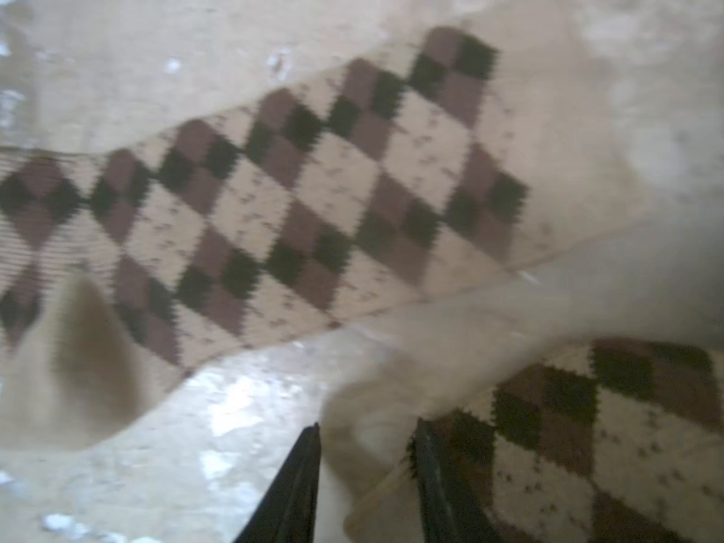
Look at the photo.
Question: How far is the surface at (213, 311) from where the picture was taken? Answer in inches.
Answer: 4.0

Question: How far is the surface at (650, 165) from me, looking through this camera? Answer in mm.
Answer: 90

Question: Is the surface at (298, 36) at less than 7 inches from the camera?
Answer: yes

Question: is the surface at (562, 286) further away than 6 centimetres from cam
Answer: yes

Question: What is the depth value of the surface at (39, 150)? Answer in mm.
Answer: 109

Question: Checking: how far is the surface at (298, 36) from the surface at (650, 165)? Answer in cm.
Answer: 11.4

